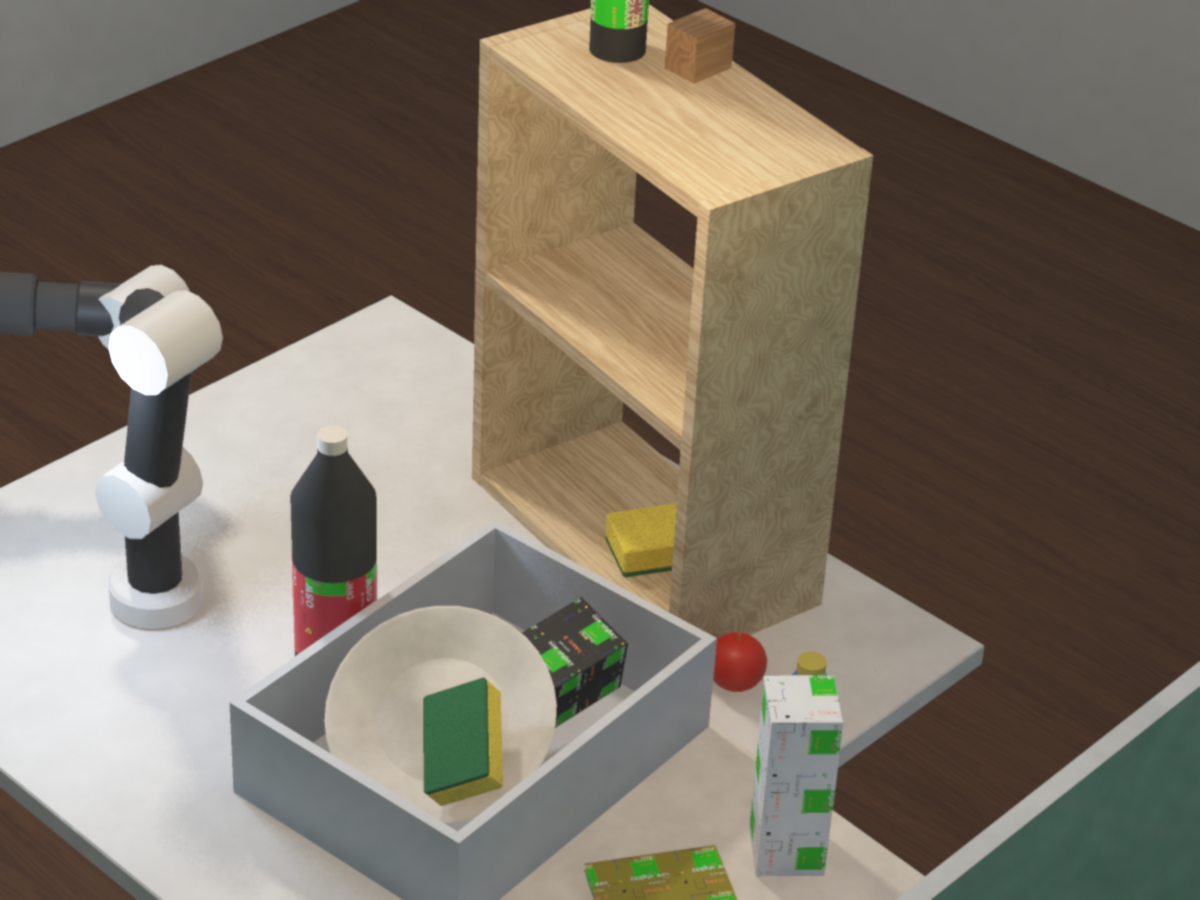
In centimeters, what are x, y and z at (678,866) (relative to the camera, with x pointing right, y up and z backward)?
(7.7, -40.9, -275.4)

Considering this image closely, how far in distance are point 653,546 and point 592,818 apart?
1.297 feet

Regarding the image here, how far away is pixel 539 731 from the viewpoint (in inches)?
108.62

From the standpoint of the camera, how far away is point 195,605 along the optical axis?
3.042 meters

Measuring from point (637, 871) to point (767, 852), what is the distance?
0.129 meters

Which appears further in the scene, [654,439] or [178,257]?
[178,257]

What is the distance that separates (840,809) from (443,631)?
47.59 inches

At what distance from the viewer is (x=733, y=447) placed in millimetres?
2884

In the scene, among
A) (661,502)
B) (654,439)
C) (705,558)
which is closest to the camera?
(705,558)

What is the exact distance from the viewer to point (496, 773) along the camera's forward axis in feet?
8.847

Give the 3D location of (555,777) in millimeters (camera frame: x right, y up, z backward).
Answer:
(-43, -317, -2711)

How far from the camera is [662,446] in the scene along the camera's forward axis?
14.949 ft

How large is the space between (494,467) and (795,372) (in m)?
0.512

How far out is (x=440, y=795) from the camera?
8.882 ft

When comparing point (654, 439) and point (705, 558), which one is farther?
point (654, 439)

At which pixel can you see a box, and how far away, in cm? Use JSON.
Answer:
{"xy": [795, 775], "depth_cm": 268.5}

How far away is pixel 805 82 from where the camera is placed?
5.586 metres

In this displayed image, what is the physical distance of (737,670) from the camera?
2.949m

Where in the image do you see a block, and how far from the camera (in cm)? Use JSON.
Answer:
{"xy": [699, 45], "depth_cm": 286.2}
